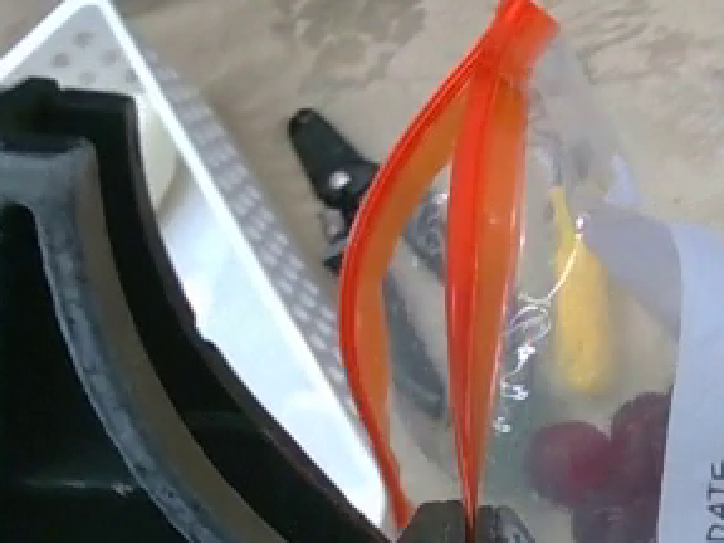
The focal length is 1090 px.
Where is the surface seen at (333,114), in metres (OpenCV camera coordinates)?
(-0.012, -0.072, 0.506)

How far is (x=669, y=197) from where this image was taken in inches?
15.88

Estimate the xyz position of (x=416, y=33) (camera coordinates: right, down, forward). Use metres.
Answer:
(0.026, -0.108, 0.496)

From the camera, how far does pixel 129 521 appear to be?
139mm

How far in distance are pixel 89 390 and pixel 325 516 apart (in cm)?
5.6

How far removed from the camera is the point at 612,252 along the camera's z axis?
16.3 centimetres

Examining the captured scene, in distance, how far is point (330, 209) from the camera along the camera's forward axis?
47.8 centimetres

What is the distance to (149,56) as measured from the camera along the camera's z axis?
1.563 feet

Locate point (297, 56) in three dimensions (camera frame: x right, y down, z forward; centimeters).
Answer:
(-2.9, -10.3, 53.0)

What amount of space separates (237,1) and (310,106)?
89 millimetres

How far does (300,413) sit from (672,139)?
0.18m

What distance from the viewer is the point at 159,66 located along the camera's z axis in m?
0.48

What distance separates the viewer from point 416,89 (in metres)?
0.48

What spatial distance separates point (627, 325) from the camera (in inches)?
6.37

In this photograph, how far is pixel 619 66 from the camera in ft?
1.43
